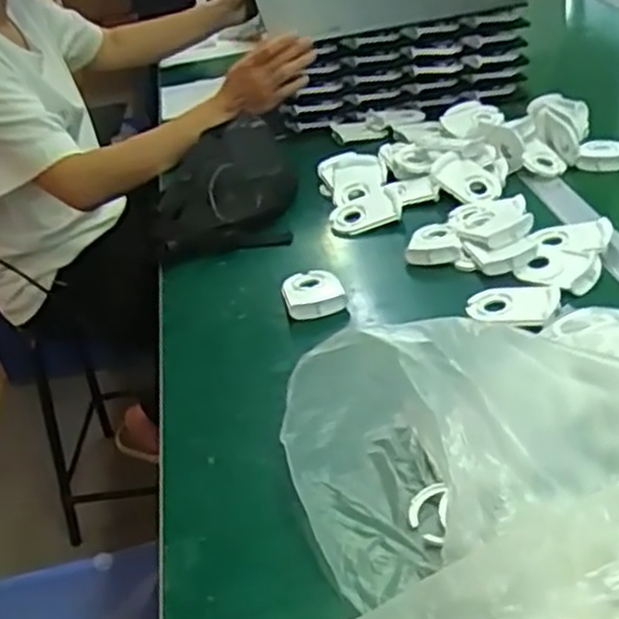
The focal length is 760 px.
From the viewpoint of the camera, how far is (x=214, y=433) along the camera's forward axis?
60.9 cm

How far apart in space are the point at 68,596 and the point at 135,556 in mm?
138

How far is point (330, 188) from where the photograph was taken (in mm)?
989

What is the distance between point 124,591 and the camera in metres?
1.33

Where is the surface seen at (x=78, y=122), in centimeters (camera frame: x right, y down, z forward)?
(-36.7, -29.6, 126.1)

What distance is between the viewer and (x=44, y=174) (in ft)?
3.63

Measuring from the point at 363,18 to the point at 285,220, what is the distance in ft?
2.62

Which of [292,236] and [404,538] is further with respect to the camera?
[292,236]

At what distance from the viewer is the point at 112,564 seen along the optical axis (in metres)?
1.31

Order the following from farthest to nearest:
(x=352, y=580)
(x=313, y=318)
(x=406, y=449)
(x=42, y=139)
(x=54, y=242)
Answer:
(x=54, y=242) > (x=42, y=139) > (x=313, y=318) > (x=406, y=449) > (x=352, y=580)

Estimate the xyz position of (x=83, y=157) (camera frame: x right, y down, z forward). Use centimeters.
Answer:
(-31.3, -20.9, 109.6)

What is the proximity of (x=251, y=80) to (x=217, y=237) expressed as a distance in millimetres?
294

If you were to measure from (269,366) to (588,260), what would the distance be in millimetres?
333

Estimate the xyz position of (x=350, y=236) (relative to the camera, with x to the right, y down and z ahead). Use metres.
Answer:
(0.049, -0.084, 0.894)

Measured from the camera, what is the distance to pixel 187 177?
37.19 inches

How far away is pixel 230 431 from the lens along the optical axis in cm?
61.5

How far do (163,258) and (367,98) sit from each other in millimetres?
473

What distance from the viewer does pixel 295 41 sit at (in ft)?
3.45

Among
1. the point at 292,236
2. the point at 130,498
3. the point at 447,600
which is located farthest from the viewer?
the point at 130,498

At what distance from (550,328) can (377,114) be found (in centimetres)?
60.5

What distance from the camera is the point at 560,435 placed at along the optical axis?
1.672 feet

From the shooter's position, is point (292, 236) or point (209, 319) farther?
point (292, 236)

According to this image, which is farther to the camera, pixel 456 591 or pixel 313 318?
pixel 313 318
